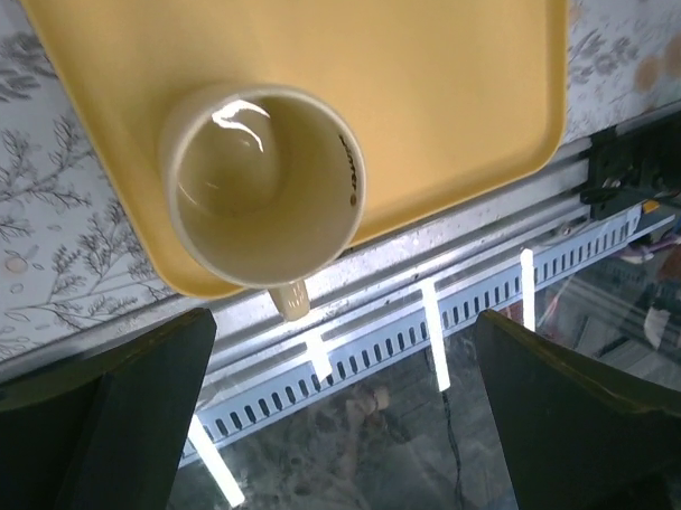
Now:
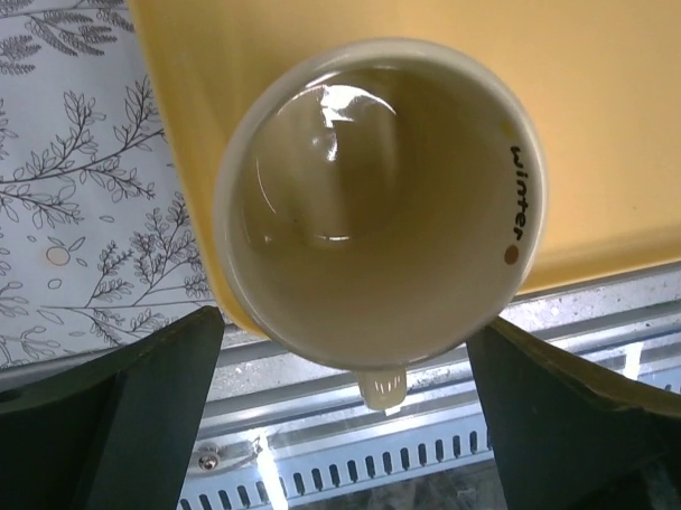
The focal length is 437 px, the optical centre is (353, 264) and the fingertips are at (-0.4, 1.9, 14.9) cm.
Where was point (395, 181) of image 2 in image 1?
[279, 163]
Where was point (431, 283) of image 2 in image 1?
[312, 229]
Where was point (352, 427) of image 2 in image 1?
[283, 359]
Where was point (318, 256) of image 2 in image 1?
[239, 222]
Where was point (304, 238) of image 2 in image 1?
[226, 213]
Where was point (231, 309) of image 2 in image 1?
[176, 281]
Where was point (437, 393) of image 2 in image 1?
[342, 319]
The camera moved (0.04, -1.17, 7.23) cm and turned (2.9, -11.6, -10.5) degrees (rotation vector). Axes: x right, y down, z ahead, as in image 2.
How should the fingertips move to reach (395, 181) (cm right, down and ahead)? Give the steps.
Match in image 1: (279, 163)
Lens distortion: small, but the point shifts too little to triangulate reliably
Depth: about 18.6 cm
Right of the camera = (x - centre x) * depth / focal length = (395 - 353) * 18.6 / 437 = 1.8 cm
Down from the camera = (y - centre y) * depth / focal length = (181 - 264) * 18.6 / 437 = -3.5 cm
Offset = (right, down, depth) - fingertips = (1.8, -3.5, 18.6) - (-0.4, 1.9, 14.9) = (2.2, -5.4, 3.7) cm
Between the fingers? no
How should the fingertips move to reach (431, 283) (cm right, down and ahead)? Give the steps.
Match in image 1: (312, 229)
Lens distortion: small
Corrected for the turn = (312, 229) rotated by (-2.9, 11.6, 10.5) degrees = (405, 252)
Parallax in y = 252 - 283 = -31 px
Pixels from centre = 252 - 264 = -12 px
Depth = (focal length * move down - pixels from centre * move ahead) / parallax = (437 * (-1.17) - (-12) * 7.23) / (-31) = (-511.29 - (-86.76)) / (-31) = -424.53 / (-31) = 13.7 cm
Right of the camera = (x - centre x) * depth / focal length = (431 - 353) * 13.7 / 437 = 2.4 cm
Down from the camera = (y - centre y) * depth / focal length = (283 - 264) * 13.7 / 437 = 0.6 cm
Offset = (right, down, depth) - fingertips = (2.4, 0.6, 13.7) - (-0.4, 1.9, 14.9) = (2.8, -1.3, -1.2) cm
Between the fingers? maybe
